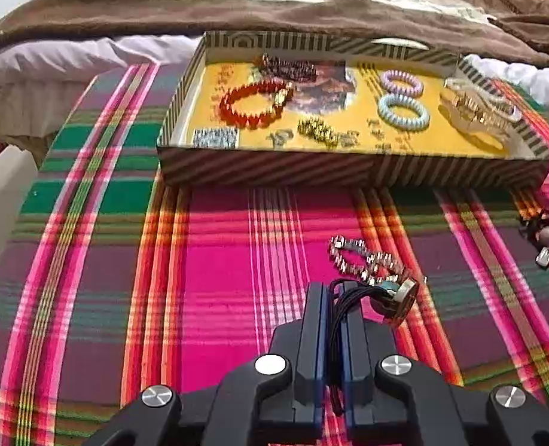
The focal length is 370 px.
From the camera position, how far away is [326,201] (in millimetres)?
251

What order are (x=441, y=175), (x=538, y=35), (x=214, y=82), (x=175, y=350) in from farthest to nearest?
(x=538, y=35) → (x=214, y=82) → (x=441, y=175) → (x=175, y=350)

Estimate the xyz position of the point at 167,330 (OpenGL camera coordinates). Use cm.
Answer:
(-5.7, -5.6, -18.1)

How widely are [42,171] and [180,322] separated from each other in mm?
186

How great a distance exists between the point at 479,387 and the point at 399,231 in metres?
0.115

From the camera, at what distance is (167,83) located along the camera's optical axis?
361mm

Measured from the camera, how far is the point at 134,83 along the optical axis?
36.1cm

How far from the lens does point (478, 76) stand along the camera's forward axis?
35.9 cm

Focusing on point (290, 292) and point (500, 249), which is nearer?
point (290, 292)

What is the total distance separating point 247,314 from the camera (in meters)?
0.191

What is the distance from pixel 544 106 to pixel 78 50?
94.8 cm

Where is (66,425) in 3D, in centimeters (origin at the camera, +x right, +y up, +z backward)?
(-10.5, -9.9, -13.9)

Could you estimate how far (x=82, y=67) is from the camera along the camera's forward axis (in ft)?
1.692

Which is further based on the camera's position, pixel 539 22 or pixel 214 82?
pixel 539 22

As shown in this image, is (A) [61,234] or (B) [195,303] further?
(A) [61,234]

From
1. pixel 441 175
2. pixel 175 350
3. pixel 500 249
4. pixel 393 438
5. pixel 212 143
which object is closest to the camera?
pixel 393 438

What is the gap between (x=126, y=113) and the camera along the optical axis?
0.321m

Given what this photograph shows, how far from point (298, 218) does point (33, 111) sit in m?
0.581

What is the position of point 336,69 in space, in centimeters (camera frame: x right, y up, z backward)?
(6.8, 17.6, -39.4)

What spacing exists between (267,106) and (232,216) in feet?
0.446

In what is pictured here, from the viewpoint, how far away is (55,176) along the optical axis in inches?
10.07

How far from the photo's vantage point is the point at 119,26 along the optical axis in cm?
54.9

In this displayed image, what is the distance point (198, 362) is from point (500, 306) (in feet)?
0.581
